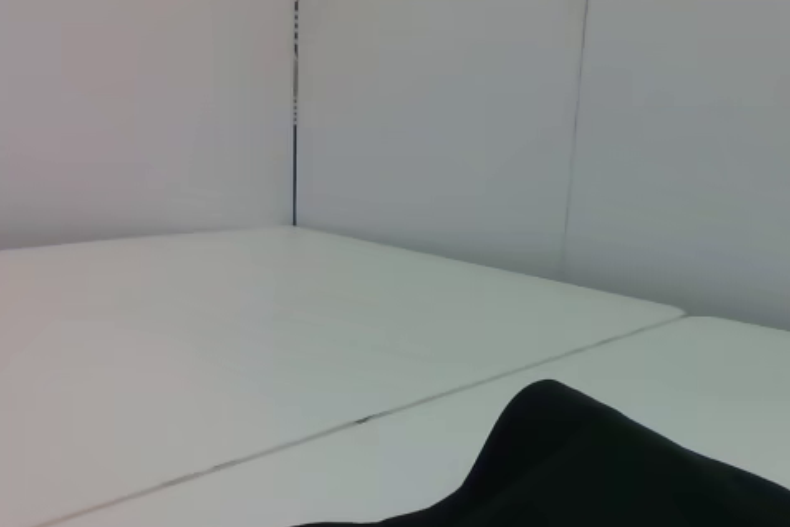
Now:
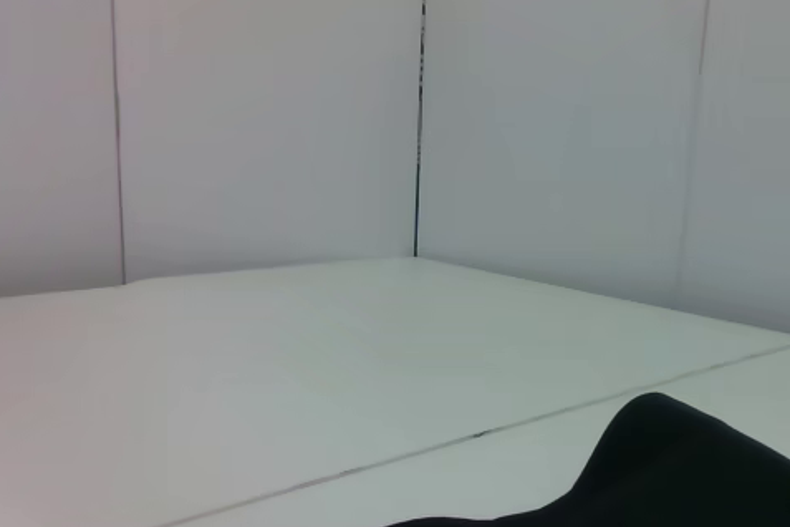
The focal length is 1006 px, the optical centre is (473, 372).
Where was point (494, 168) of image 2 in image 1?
[375, 134]
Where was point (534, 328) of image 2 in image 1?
[419, 303]
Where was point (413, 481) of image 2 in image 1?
[294, 474]
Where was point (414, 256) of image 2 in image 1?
[293, 225]
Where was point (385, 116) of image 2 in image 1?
[258, 77]
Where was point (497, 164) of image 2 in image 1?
[379, 130]
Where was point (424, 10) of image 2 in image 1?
out of view
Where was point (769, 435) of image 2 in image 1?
[658, 413]
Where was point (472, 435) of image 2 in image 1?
[357, 420]
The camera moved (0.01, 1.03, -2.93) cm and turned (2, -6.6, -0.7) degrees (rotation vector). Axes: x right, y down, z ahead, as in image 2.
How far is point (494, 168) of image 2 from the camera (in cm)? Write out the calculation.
In image 1: (375, 134)
Lens distortion: small
Corrected for the turn = (375, 134) rotated by (-2, 6.6, 0.7) degrees = (494, 171)
Shift in y = 171 - 168 = 3 px, too small to triangulate
Estimated depth: about 121.2 cm
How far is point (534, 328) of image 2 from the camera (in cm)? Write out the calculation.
In image 1: (419, 303)
Lens distortion: small
Corrected for the turn = (419, 303) rotated by (-2, 6.6, 0.7) degrees = (536, 338)
Shift in y = 338 - 328 = 10 px
Pixels from centre = 338 - 372 = -34 px
Depth = (focal length * move down - pixels from centre * move ahead) / shift = (1006 * 1.03 - (-34) * (-2.93)) / 10 = (1036.18 - 99.62) / 10 = 936.56 / 10 = 93.7 cm
